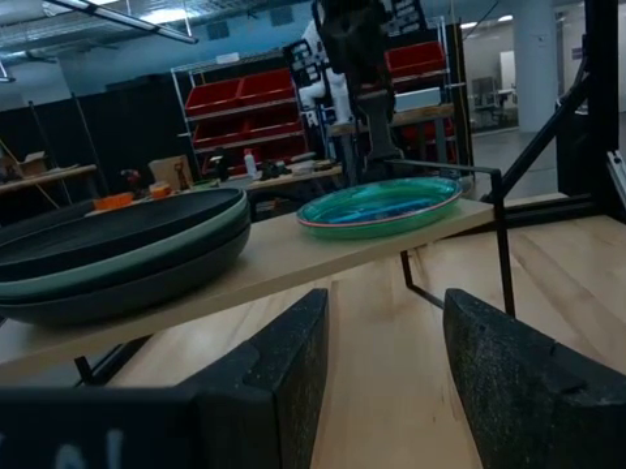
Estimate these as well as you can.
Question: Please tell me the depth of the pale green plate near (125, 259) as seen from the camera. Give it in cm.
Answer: 26.6 cm.

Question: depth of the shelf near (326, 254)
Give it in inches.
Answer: 13.0 in.

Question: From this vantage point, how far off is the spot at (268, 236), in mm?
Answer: 420 mm.

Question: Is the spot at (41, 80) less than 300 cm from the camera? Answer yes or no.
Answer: No.

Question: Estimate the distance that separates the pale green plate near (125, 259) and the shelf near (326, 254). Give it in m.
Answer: 0.140 m.

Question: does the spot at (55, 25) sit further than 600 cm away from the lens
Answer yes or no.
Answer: No.

